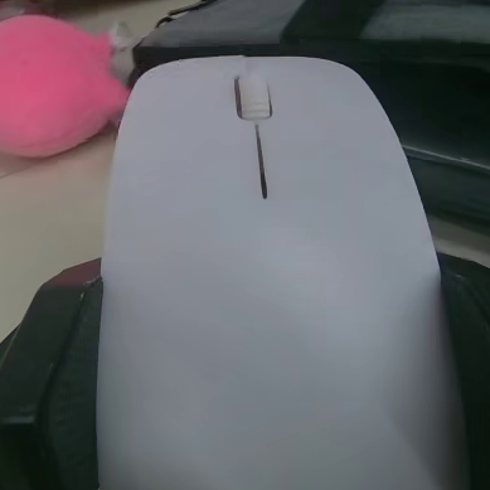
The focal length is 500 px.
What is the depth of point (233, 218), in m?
0.084
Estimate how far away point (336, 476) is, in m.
0.068
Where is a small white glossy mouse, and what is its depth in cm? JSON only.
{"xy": [279, 384], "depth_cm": 7.1}
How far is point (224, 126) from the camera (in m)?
0.097
